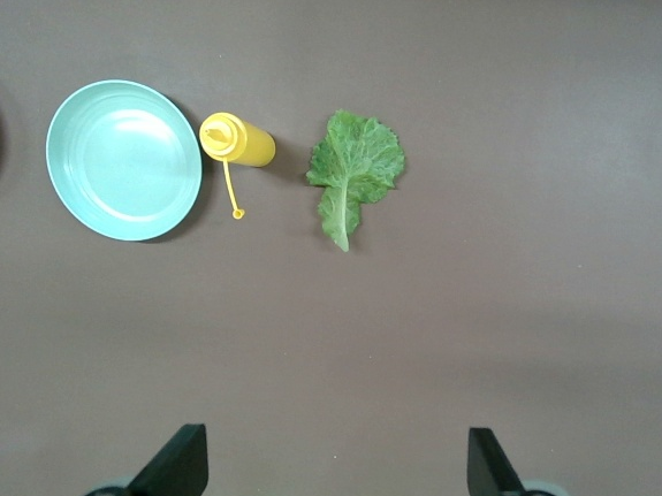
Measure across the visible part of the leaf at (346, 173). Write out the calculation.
Physical span ≈ 14.0 cm
Edge pixels: (318, 212), (383, 124)
Span in pixels = √((383 − 318)² + (212 − 124)²) = 109 px
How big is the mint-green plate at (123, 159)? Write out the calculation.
Physical span ≈ 20.0 cm
Edge pixels: (124, 81), (124, 239)
Span in pixels = 239 − 81 = 158 px
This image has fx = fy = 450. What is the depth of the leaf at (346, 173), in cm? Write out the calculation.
Depth = focal length × physical span ÷ span in pixels = 450 × 14.0 ÷ 109 = 57.8 cm
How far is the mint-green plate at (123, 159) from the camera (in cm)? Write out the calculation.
Depth = focal length × physical span ÷ span in pixels = 450 × 20.0 ÷ 158 = 57.0 cm
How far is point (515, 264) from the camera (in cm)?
61.0
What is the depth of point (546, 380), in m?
0.645
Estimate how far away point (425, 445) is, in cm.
67.0
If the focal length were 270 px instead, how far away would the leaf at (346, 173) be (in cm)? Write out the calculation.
Depth = focal length × physical span ÷ span in pixels = 270 × 14.0 ÷ 109 = 34.7 cm
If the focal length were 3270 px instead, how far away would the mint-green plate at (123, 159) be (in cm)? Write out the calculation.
Depth = focal length × physical span ÷ span in pixels = 3270 × 20.0 ÷ 158 = 413.9 cm
